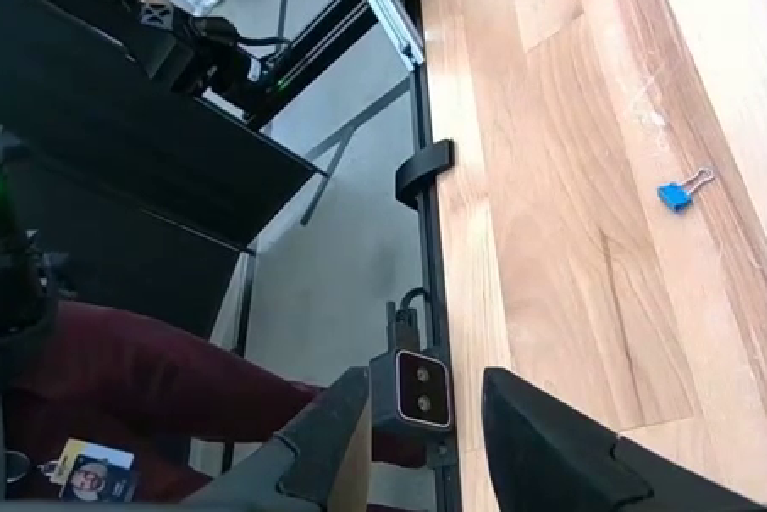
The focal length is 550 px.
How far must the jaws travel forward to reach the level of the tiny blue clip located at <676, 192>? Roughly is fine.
About 19 centimeters, forward only.

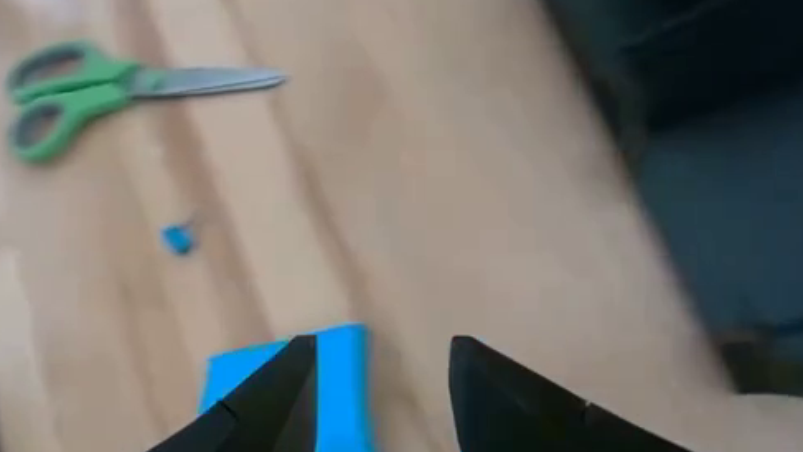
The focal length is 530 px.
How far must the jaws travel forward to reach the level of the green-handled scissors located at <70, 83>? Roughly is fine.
About 23 centimeters, forward only.

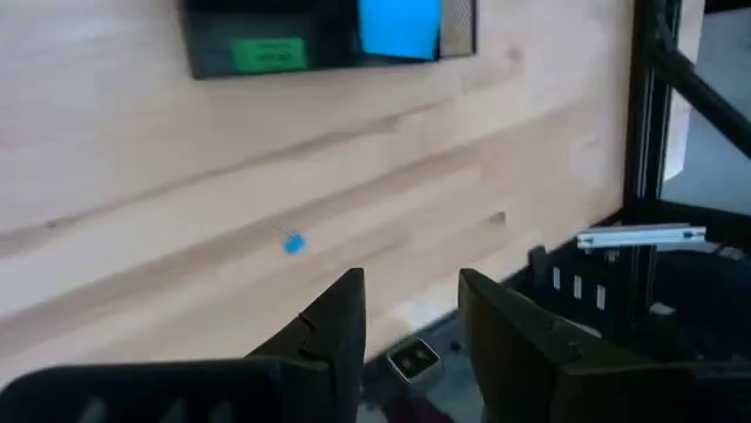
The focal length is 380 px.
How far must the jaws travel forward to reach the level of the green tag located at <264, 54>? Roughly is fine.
About 18 centimeters, forward only.

